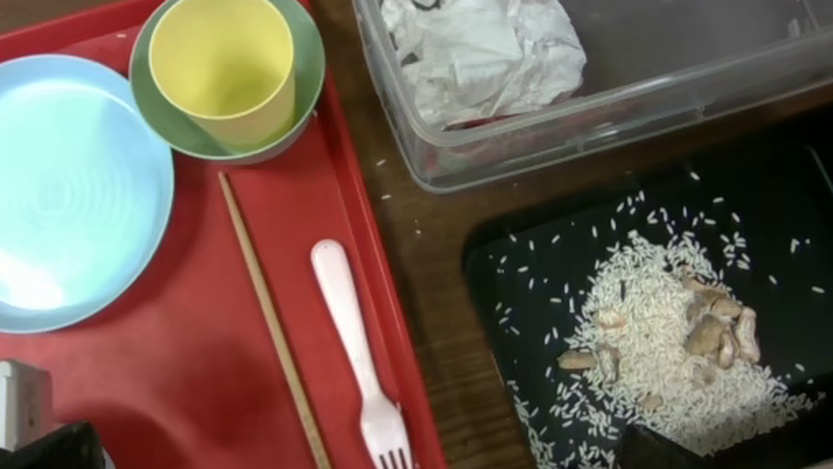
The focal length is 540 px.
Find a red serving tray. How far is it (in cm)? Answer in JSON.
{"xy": [167, 372], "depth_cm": 34.0}
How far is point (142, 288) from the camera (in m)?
0.349
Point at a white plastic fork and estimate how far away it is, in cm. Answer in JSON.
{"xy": [382, 422], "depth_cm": 32.0}
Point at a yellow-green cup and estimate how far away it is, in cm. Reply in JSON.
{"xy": [221, 43], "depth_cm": 29.7}
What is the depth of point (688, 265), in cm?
33.8
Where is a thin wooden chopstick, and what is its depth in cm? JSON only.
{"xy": [290, 372], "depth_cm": 33.4}
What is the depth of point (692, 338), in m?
0.327
